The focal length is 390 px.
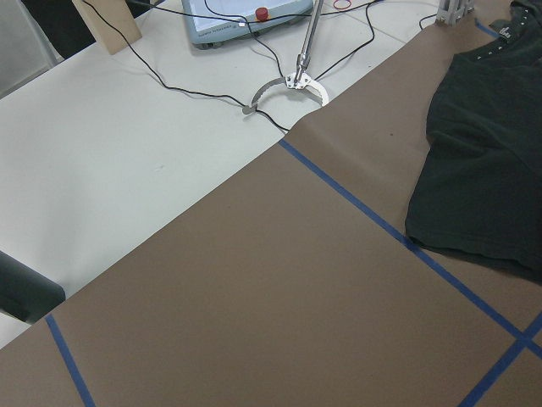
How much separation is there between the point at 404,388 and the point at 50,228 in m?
0.641

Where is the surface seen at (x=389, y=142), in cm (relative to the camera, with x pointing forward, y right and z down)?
(57.4, 17.1, -9.2)

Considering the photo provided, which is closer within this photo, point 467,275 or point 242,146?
point 467,275

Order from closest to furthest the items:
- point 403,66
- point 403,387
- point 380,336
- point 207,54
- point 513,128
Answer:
point 403,387
point 380,336
point 513,128
point 403,66
point 207,54

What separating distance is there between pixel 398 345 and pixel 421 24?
28.43 inches

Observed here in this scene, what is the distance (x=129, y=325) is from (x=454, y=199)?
0.441 meters

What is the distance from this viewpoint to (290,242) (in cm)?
51.5

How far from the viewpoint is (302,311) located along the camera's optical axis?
0.466 m

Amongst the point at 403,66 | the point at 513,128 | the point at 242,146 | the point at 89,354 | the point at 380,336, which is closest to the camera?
the point at 380,336

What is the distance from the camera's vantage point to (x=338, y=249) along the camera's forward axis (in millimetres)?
499

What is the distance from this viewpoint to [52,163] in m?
0.808

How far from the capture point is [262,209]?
0.547 metres

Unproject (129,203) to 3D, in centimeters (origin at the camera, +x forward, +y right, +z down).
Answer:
(72.1, -26.0, -0.3)

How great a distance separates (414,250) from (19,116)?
907 mm

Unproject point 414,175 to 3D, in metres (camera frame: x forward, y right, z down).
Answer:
(0.539, 0.196, -0.041)

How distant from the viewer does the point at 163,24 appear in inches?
39.86

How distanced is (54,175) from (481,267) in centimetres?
76.7

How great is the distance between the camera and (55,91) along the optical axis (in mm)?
935

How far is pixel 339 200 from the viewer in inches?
21.10

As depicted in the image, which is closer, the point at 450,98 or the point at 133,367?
the point at 133,367

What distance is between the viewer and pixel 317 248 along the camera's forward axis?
50.4cm

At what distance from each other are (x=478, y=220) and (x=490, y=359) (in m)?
0.164

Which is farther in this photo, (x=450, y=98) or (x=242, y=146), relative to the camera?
(x=242, y=146)
